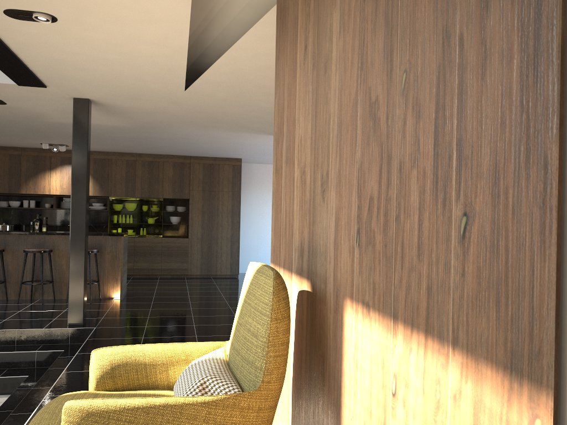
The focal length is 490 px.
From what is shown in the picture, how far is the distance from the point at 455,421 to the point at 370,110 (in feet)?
3.04

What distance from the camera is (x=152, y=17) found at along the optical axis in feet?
11.3

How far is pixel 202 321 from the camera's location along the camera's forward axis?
20.3ft

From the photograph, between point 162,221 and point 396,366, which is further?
point 162,221

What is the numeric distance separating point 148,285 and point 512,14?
919 cm

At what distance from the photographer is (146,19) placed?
3460 millimetres

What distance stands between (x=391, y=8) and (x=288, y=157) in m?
1.31

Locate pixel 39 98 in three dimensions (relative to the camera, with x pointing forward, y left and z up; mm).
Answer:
(5869, 2915, 1447)

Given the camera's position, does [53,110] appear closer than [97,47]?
No

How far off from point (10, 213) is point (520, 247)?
38.9ft

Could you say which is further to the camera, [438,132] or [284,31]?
[284,31]

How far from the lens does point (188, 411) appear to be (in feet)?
5.50

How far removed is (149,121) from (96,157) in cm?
391

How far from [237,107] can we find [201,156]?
500 centimetres

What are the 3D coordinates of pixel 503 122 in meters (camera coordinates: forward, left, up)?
(0.92, -0.41, 0.18)

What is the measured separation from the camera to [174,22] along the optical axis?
351 cm

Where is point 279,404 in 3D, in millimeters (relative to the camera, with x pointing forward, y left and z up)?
(2749, 23, -1040)

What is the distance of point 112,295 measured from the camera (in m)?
7.79

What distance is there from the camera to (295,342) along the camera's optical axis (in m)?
2.41

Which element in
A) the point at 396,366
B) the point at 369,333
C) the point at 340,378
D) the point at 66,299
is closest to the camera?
the point at 396,366

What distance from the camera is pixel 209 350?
243 centimetres

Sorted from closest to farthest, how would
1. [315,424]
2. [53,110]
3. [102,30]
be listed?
[315,424] < [102,30] < [53,110]

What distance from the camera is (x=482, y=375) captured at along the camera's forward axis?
962 mm
